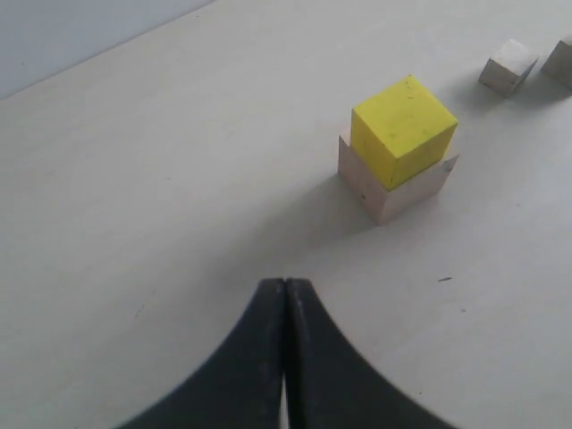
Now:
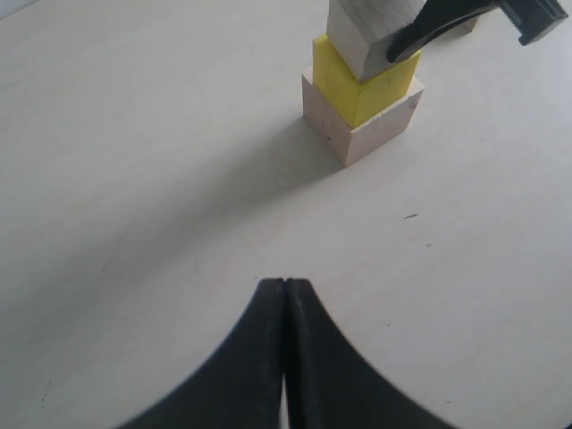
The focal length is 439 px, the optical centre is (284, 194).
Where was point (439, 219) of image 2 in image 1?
[474, 284]
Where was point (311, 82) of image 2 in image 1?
[348, 144]
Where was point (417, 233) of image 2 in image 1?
[451, 298]
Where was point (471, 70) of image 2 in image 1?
[507, 136]
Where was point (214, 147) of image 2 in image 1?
[251, 199]
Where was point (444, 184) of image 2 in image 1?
[479, 249]
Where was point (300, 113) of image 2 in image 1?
[335, 170]
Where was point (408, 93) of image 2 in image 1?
[444, 158]
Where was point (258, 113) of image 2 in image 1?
[295, 169]
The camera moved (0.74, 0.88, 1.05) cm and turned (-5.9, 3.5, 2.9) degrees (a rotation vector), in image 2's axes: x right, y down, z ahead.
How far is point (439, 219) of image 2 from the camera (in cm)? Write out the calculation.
In image 1: (474, 284)
Lens distortion: small
With the camera's turn undone = (474, 284) rotated by (5.9, -3.5, -2.9) degrees = (443, 227)
Disparity in y = 227 - 219 = 8 px, too small to triangulate
Estimated depth: about 43.4 cm
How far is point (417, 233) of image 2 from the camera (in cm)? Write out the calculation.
In image 1: (451, 298)
Lens distortion: small
With the camera's turn undone = (451, 298) rotated by (5.9, -3.5, -2.9) degrees = (422, 242)
Disparity in y = 242 - 233 = 9 px, too small to triangulate
Estimated depth: about 43.1 cm
